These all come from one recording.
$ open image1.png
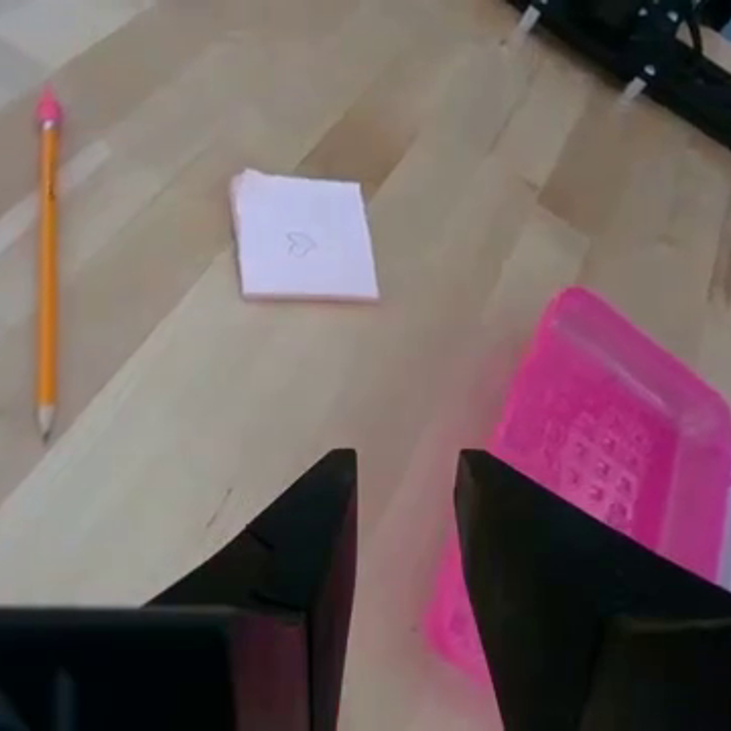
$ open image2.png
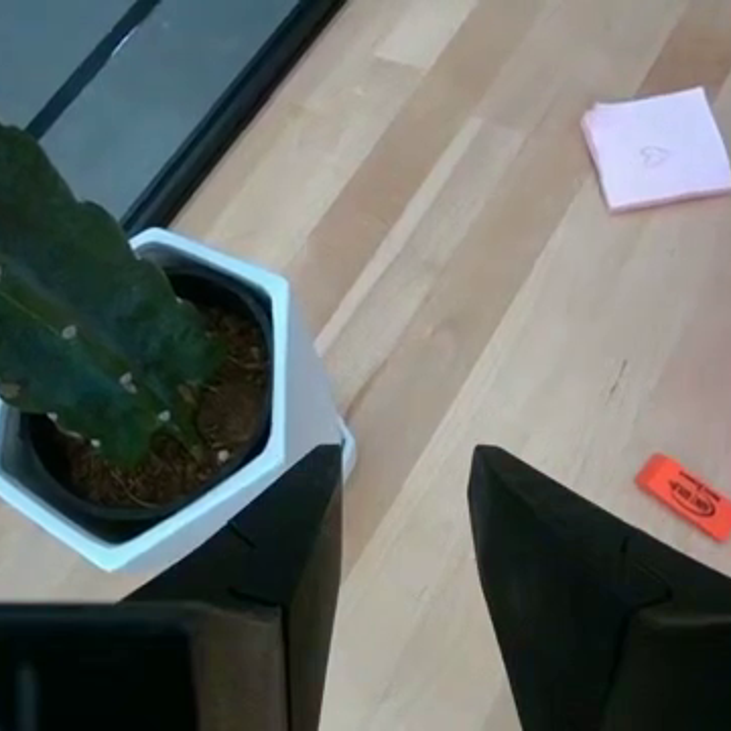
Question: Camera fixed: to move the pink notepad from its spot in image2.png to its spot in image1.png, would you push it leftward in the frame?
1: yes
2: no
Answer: 1

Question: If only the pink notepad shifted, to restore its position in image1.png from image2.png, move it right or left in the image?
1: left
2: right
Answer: 1

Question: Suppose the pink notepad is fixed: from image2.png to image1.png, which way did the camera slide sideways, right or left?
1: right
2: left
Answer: 1

